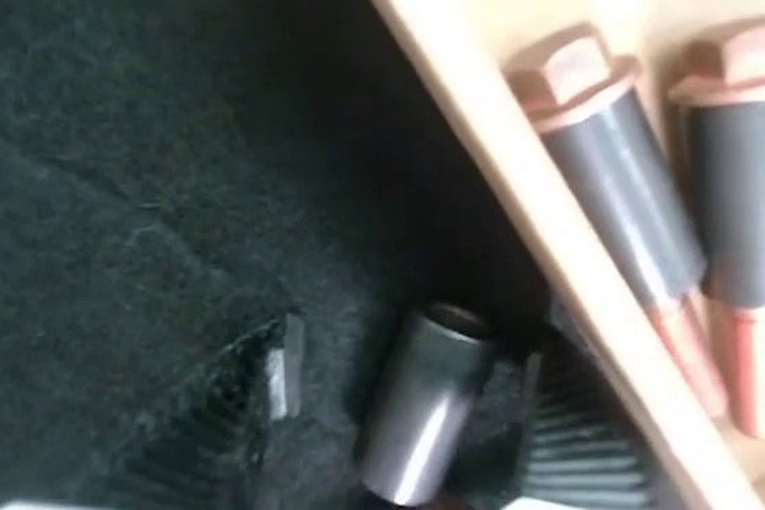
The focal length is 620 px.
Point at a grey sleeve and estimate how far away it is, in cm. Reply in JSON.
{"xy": [424, 398], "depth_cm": 11.0}
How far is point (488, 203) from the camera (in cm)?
11.2
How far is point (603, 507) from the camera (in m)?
0.08
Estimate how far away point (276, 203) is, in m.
0.11
